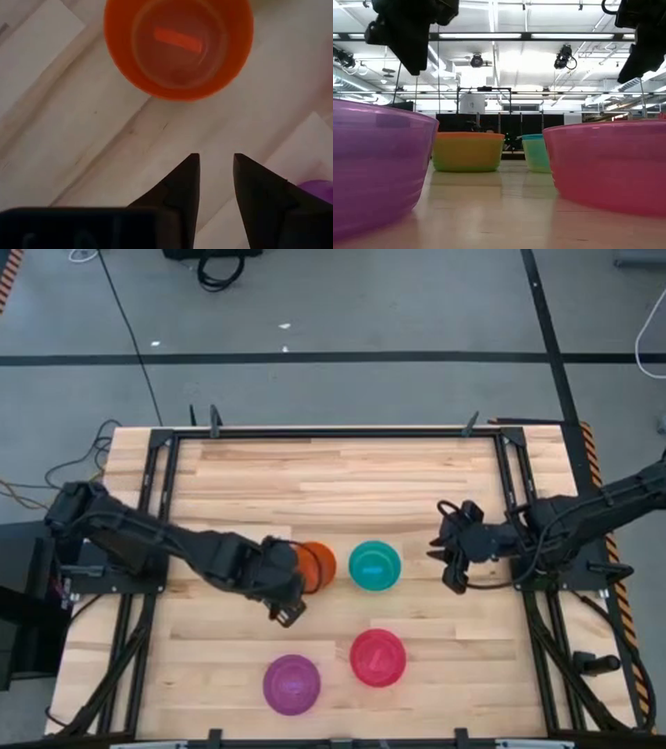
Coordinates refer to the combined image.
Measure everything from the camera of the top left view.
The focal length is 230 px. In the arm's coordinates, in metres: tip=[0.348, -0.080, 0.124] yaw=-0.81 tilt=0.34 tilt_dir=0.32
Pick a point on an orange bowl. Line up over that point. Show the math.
Orange bowl: pixel (179, 41)
Going straight down, the gripper lands at: (189, 139)
Error right in the image ≈ -0.010 m
Error up in the image ≈ 0.099 m
Image right, in the arm's axes = (cos(yaw), sin(yaw)) = (cos(-0.81), sin(-0.81)) = (0.689, -0.724)
Image up, in the arm's axes = (-sin(yaw), cos(yaw)) = (0.724, 0.689)
Move = error right × image right + error up × image up = -0.010 × (0.689, -0.724) + 0.099 × (0.724, 0.689) = (0.065, 0.075) m
New position = tip + move = (0.348, -0.080) + (0.065, 0.075) = (0.413, -0.005) m
Distance to move = √(0.065² + 0.075²) = 0.099 m
Lined up before the move (within 0.02 m)? 0.099 ≥ 0.02, so no
